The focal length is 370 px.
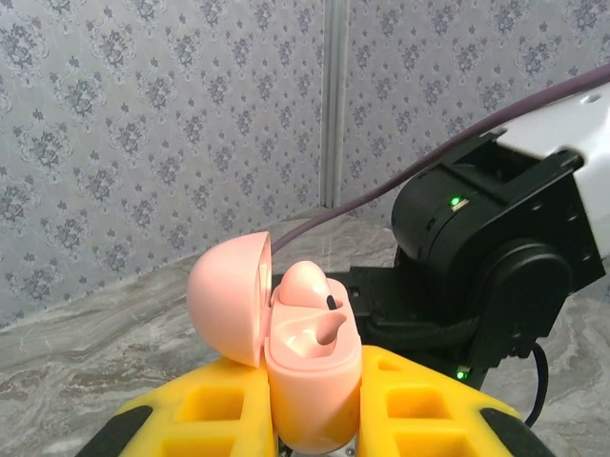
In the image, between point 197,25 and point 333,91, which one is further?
point 333,91

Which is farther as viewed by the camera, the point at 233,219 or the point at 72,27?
the point at 233,219

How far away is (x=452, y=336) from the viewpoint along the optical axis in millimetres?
151

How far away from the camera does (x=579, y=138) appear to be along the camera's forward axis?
14.4 cm

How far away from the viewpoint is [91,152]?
22.07 inches

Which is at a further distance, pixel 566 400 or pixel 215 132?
pixel 215 132

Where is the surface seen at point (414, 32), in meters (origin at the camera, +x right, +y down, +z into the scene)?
(0.229, -0.404, 0.764)

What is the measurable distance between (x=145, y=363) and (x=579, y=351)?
0.566m

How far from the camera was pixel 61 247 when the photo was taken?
56.8 centimetres

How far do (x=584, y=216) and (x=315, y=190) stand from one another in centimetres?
86.2

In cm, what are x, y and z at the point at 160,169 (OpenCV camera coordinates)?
(-24.9, -10.3, 65.2)

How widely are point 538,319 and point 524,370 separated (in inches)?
15.16

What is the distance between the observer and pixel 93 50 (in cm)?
52.5

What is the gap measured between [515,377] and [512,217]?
40.5 centimetres

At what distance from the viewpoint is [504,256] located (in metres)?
0.140

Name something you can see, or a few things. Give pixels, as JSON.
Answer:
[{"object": "pink case", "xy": [312, 367]}, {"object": "seated bud", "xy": [307, 284]}]

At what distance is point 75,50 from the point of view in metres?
0.510

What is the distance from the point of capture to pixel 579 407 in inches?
16.25
